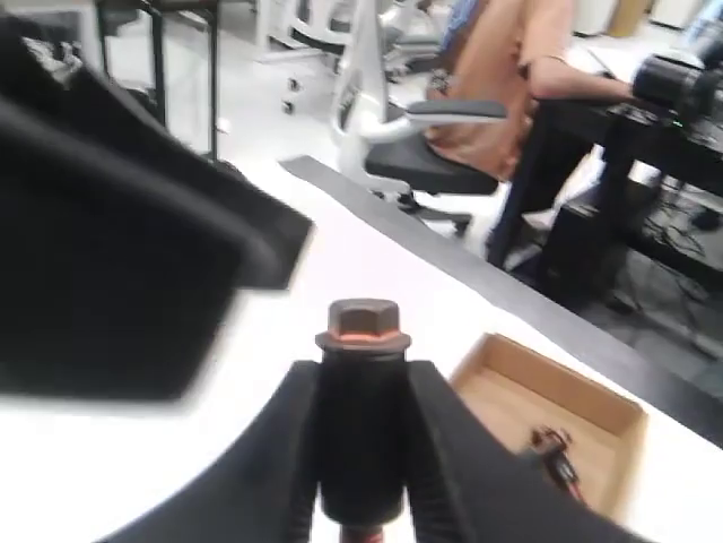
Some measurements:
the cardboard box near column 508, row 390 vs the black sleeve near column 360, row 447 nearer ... The black sleeve
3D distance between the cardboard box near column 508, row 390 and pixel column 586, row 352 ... 12 centimetres
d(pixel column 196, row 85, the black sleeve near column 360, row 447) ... 288 centimetres
